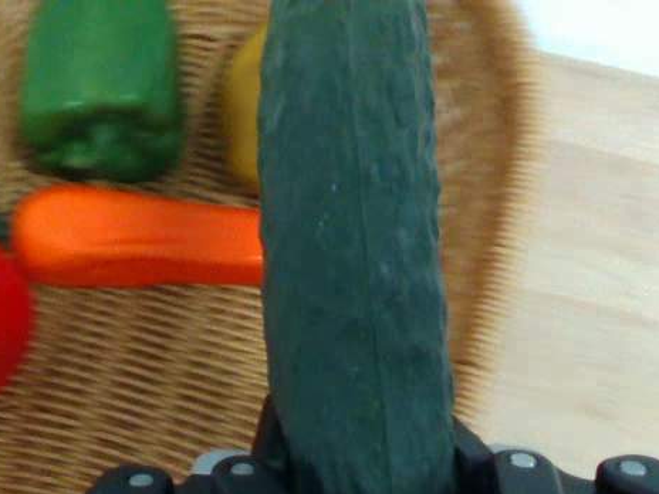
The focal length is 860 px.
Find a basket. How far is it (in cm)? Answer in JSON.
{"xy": [112, 412], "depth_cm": 36.5}
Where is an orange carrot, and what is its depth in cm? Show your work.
Location: (132, 236)
Edges: (137, 193), (137, 287)
Span in pixels = 287 - 193 = 94 px
Actual span: about 4.0 cm
Distance = focal length * actual span / span in pixels = 860 * 4.0 / 94 = 36.6 cm
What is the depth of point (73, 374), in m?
0.370
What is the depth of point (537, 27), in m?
0.411
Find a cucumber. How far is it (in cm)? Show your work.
Location: (352, 256)
Edges: (263, 290), (440, 278)
Span in pixels = sqrt((440 - 263)^2 + (290 - 278)^2) = 177 px
Actual span: about 3.3 cm
Distance = focal length * actual span / span in pixels = 860 * 3.3 / 177 = 16.0 cm
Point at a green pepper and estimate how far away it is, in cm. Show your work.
Location: (100, 85)
Edges: (22, 91), (179, 91)
Span in pixels = 179 - 22 = 157 px
Actual span: about 6.4 cm
Distance = focal length * actual span / span in pixels = 860 * 6.4 / 157 = 35.1 cm
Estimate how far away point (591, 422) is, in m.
0.355
